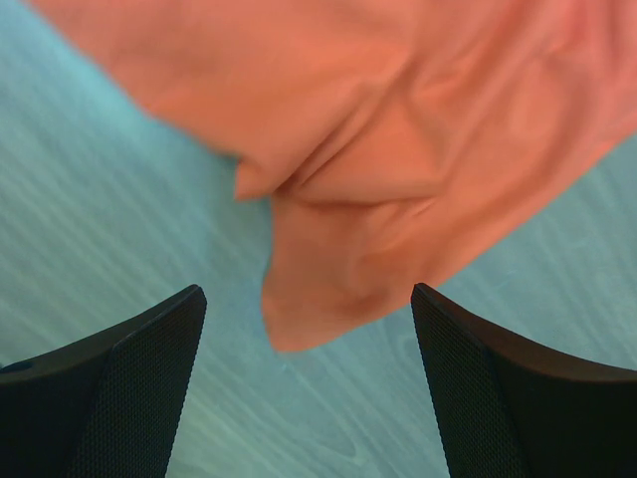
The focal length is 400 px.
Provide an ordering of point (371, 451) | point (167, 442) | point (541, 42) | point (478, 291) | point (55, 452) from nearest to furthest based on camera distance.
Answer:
point (55, 452), point (167, 442), point (541, 42), point (478, 291), point (371, 451)

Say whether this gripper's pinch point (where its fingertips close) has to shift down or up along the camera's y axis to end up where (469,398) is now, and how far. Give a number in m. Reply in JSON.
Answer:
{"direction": "down", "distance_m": 0.018}

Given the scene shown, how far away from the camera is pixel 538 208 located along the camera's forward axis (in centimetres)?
19.6

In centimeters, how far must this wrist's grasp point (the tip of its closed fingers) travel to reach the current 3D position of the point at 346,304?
6.4

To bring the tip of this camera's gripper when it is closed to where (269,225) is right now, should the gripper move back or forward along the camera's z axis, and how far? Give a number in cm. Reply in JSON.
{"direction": "forward", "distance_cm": 5.1}

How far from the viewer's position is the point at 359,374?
23.3cm

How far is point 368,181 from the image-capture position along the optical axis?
0.184 metres

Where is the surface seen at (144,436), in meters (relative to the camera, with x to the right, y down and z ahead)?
(-0.045, 0.050, 0.100)

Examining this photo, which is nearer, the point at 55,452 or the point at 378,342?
the point at 55,452

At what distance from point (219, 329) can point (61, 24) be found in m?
0.157

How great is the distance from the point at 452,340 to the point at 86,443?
8.7cm

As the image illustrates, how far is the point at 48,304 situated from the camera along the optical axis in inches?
8.14

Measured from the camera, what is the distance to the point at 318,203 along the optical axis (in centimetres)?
19.0

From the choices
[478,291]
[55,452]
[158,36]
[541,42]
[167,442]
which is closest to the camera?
[55,452]

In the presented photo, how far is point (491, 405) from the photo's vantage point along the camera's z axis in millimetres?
81

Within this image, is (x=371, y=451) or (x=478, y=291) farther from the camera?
(x=371, y=451)

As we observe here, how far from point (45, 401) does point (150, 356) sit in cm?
3.9

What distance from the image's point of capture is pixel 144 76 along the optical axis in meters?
0.162

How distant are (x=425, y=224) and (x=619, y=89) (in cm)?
11.0

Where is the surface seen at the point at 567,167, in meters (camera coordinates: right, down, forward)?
(0.121, -0.036, 0.190)

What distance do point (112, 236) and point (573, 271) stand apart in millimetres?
248

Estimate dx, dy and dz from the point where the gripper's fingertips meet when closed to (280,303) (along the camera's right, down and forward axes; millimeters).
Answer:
(-16, 13, 59)

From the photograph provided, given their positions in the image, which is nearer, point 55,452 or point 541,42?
point 55,452

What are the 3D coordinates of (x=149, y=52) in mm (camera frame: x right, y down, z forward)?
(-70, -78, 159)

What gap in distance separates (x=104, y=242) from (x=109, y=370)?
5.22 inches

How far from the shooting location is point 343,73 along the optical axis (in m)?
0.164

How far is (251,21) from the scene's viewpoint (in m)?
0.152
